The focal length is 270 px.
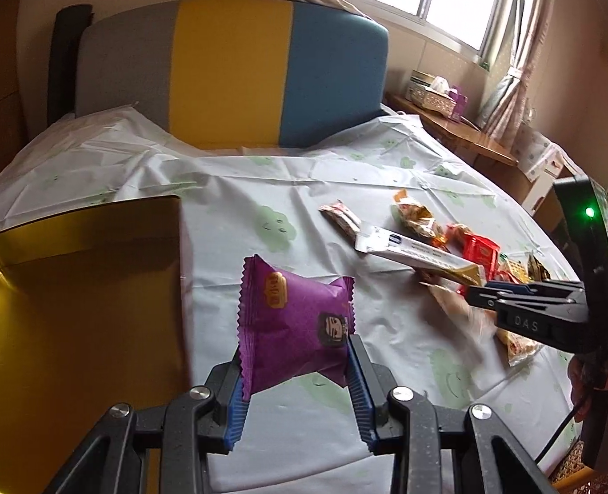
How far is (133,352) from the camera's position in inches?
6.56

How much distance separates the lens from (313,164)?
42.8cm

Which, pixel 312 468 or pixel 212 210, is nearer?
pixel 312 468

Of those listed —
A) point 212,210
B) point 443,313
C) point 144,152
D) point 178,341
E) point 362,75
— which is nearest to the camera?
point 178,341

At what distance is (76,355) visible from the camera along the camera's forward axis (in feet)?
0.486

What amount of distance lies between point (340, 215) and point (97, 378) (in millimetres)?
302

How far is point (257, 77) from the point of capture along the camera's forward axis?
75.3cm

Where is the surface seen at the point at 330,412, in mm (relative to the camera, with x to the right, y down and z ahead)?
(19, 118, 169)

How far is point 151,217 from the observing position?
228 mm

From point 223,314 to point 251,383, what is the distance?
0.443ft

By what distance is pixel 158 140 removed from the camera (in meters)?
0.620

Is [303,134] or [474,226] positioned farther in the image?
[303,134]

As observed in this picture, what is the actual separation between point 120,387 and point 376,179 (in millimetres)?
442

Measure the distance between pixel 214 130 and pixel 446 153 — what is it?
2.386 ft

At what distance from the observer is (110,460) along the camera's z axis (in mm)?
37

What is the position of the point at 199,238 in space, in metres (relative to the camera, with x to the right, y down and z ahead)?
(-0.107, -0.010, 0.266)

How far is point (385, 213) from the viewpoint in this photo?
372 millimetres
